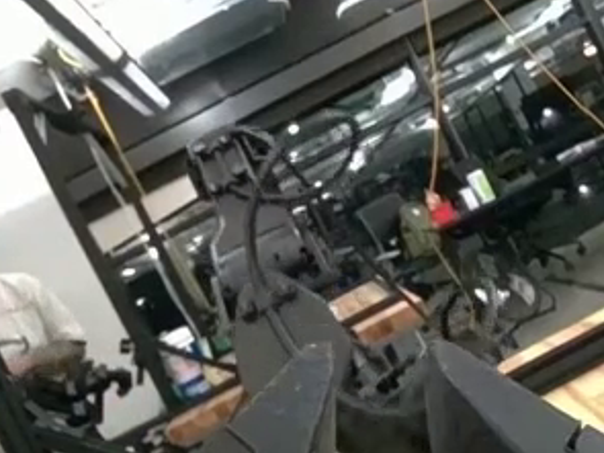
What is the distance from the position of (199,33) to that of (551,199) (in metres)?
2.586

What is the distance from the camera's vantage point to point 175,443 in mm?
1863

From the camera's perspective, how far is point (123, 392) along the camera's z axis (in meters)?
2.311

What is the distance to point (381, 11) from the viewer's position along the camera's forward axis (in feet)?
14.726

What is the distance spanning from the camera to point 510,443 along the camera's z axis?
7.1 cm

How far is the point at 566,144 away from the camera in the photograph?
14.922 ft

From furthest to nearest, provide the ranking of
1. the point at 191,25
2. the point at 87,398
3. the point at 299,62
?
the point at 299,62, the point at 191,25, the point at 87,398

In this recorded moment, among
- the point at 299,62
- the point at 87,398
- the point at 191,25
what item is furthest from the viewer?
the point at 299,62

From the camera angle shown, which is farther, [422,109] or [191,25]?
[422,109]

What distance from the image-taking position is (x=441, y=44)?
14.785 ft

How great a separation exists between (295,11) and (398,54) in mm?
733

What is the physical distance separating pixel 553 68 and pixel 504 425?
490.0 centimetres

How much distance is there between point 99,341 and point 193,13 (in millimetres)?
1947

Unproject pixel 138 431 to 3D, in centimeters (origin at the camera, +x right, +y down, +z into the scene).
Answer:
(-51.4, 64.5, 208.5)

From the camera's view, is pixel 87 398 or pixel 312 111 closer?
pixel 87 398

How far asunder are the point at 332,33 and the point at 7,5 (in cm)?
236.2

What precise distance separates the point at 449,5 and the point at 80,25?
100.73 inches

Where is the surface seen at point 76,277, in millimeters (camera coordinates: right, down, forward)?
(-1103, 255, 3312)

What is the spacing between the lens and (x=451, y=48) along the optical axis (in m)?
4.516

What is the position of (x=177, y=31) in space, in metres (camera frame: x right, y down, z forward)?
(-0.712, -1.111, 3.927)

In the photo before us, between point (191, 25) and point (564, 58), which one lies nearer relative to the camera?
point (191, 25)

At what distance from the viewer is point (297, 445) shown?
71 mm

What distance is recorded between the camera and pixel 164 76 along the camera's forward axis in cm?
431.3
